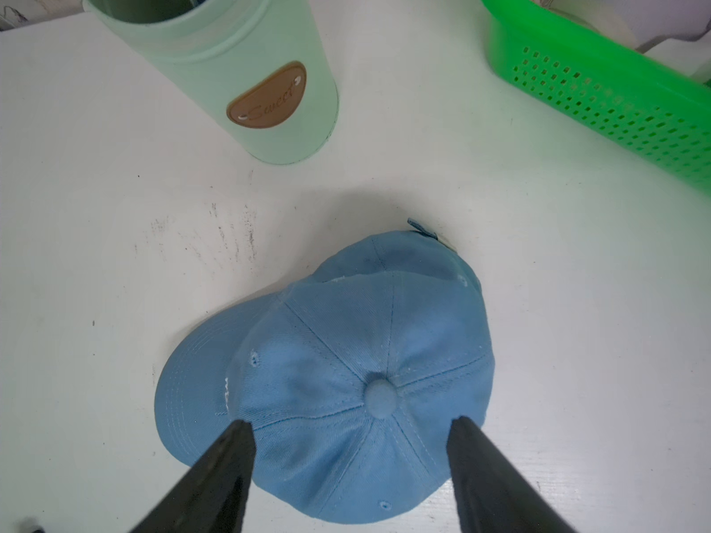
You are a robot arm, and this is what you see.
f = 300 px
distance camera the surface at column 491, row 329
25.0 cm.
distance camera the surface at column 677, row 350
23.1 cm.
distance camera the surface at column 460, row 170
26.0 cm.
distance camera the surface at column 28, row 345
31.2 cm.
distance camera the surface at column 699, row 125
15.6 cm.
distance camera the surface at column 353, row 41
27.9 cm.
